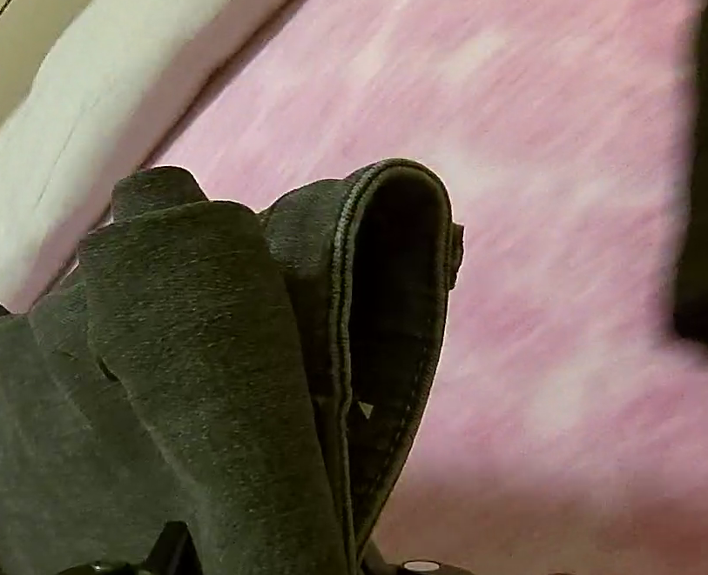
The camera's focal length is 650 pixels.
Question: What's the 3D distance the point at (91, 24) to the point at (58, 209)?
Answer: about 31.2 centimetres

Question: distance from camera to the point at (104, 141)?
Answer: about 83.8 centimetres

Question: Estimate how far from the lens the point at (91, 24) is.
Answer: about 91.4 centimetres

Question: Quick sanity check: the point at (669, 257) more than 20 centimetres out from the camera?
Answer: yep

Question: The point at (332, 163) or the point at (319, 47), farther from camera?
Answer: the point at (319, 47)

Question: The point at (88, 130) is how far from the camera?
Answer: about 83.9 centimetres

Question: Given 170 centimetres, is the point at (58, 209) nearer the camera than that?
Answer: yep

